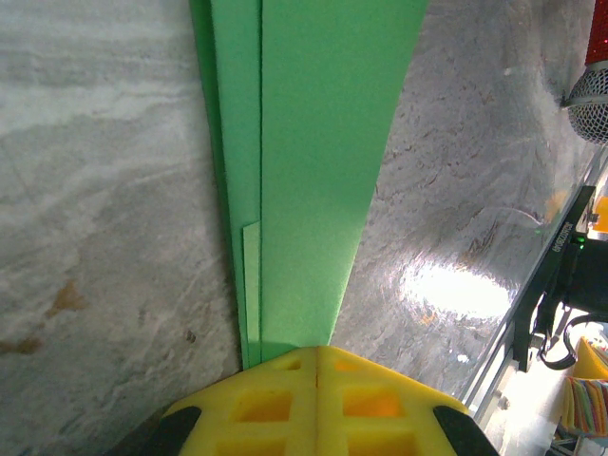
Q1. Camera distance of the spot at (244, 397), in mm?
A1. It's about 71 mm away.

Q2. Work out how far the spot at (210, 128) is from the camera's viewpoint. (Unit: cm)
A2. I'd estimate 6.2 cm.

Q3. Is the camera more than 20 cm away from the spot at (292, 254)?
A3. nope

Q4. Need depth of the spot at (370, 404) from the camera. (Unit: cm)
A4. I'd estimate 7.2 cm.

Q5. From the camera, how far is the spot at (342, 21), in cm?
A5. 7.1 cm, roughly.

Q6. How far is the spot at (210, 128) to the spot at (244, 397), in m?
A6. Best guess: 0.050 m.

